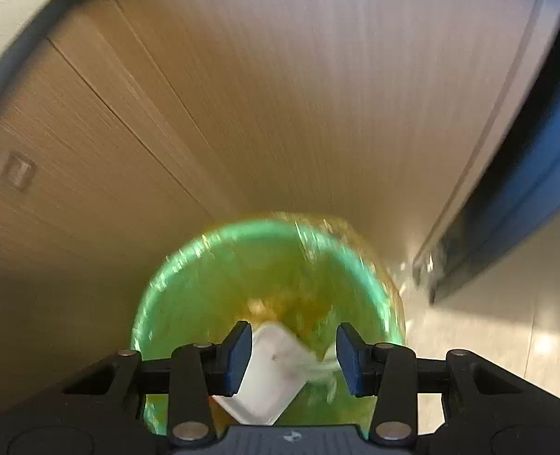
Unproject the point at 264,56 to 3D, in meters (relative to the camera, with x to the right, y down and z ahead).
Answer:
(-0.016, -0.167, 0.305)

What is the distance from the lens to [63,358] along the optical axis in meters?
0.333

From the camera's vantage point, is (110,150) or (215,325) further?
(215,325)

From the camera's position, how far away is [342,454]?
49 millimetres

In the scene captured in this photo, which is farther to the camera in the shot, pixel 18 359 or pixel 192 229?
pixel 192 229

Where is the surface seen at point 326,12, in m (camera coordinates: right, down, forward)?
(0.035, -0.177, 0.242)

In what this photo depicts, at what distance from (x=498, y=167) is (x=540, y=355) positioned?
562 mm

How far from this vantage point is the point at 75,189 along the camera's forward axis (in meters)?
0.309

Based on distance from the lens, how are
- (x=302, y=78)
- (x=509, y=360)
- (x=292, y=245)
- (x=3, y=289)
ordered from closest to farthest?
(x=3, y=289) < (x=302, y=78) < (x=292, y=245) < (x=509, y=360)

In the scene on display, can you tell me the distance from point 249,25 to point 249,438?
0.311 meters

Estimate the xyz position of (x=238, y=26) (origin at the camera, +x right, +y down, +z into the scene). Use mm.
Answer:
(-39, -183, 274)

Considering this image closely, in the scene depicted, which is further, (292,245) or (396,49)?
(292,245)

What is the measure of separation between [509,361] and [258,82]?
2.571ft

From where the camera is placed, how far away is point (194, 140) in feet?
1.532

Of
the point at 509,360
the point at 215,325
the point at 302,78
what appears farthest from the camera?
the point at 509,360

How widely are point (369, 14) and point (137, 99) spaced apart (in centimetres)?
26.8

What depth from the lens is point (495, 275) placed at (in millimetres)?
479

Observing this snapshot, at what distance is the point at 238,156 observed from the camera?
49.6 centimetres

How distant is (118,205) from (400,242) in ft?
1.673

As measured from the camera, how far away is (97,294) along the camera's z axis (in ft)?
1.212

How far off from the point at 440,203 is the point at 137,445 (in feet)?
1.671

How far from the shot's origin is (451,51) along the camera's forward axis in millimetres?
240

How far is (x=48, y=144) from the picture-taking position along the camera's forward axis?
10.34 inches
